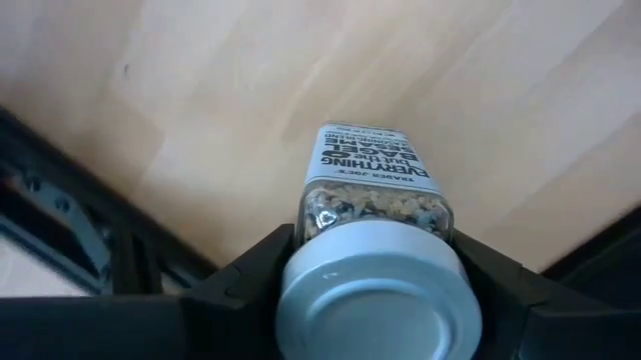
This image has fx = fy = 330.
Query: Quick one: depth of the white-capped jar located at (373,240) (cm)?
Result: approximately 6.6 cm
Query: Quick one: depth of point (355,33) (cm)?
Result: approximately 16.7 cm
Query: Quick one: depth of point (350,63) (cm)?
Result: approximately 17.3 cm
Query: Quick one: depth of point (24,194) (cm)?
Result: approximately 22.7 cm
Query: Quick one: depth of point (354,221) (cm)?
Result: approximately 7.4 cm
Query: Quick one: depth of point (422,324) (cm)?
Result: approximately 6.7 cm
